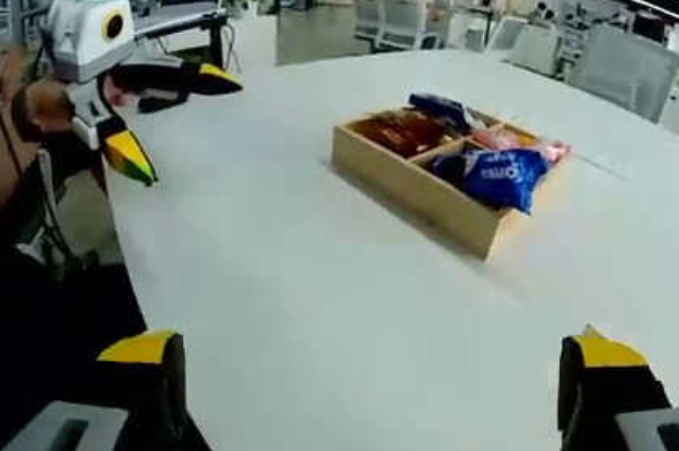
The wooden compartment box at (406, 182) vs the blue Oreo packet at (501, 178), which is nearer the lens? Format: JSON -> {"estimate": "blue Oreo packet"}
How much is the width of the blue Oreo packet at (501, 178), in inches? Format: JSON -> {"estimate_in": 1.6}
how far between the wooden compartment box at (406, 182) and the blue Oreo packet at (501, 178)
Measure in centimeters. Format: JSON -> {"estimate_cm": 9.4}
